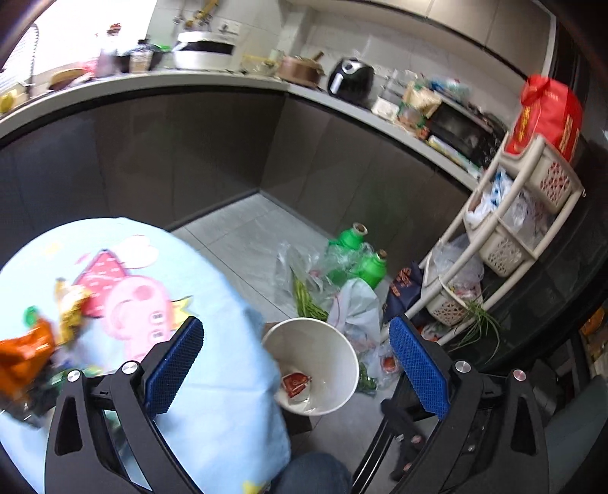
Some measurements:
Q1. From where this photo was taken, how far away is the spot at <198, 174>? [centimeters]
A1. Roughly 103.3 cm from the viewpoint.

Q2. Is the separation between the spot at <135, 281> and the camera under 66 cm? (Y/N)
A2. Y

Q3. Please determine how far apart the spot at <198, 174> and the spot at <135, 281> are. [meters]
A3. About 0.901 m apart.

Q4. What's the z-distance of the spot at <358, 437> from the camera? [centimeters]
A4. About 68.7 cm.

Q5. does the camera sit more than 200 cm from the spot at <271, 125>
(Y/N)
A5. N

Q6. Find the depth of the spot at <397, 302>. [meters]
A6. About 0.913 m.

